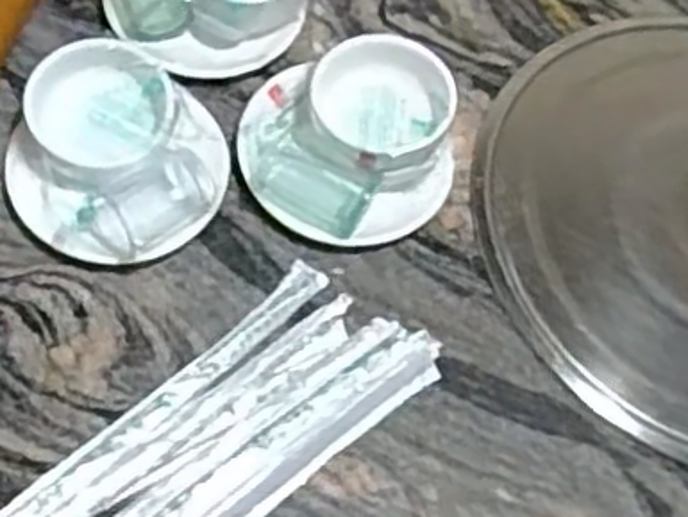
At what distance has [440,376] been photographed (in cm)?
71.2

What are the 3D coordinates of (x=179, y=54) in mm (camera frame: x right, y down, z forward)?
(-122, -152, 779)

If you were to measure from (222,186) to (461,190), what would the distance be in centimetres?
17.4

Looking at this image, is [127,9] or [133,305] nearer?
[133,305]

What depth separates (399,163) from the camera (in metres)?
0.730

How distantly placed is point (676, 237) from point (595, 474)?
0.638ft

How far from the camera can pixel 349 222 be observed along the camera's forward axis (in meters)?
0.723

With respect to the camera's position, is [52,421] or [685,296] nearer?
[52,421]

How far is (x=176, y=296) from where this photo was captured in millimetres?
709

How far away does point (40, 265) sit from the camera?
2.296ft

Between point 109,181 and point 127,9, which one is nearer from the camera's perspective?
point 109,181

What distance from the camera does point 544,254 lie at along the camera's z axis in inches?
30.36

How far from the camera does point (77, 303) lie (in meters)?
0.694

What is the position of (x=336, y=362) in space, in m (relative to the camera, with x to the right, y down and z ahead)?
(-0.005, 0.066, 0.688)

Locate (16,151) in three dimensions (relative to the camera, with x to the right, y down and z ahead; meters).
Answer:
(-0.225, -0.074, 0.714)

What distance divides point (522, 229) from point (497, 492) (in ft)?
0.634

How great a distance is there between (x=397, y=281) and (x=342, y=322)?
55mm

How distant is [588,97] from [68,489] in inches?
18.87

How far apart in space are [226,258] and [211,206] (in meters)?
0.039

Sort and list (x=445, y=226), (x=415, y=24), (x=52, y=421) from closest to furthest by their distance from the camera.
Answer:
(x=52, y=421) < (x=445, y=226) < (x=415, y=24)

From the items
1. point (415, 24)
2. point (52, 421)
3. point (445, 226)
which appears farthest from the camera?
point (415, 24)

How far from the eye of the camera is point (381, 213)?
734 mm

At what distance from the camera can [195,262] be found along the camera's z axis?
72.1 cm
